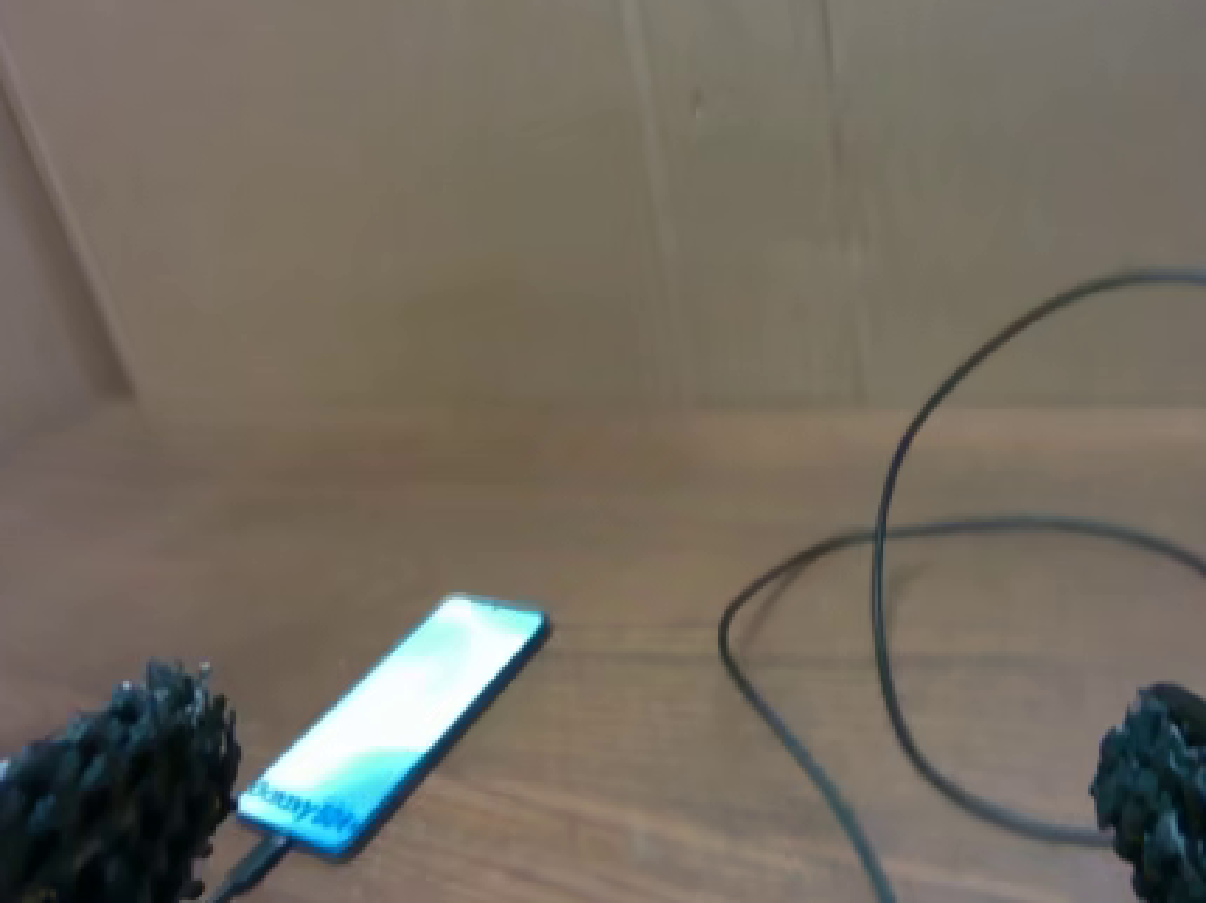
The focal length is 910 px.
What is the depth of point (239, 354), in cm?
91.6
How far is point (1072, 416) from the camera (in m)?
0.609
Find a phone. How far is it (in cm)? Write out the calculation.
Position in the image: (368, 750)
Edge pixels: (287, 834), (515, 606)
Apparent span = √((515 − 287)² + (834 − 606)²) = 322 px
Physical span ≈ 15.5 cm
Distance = focal length × physical span / apparent span = 910 × 15.5 / 322 = 43.8 cm
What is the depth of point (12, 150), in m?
0.927
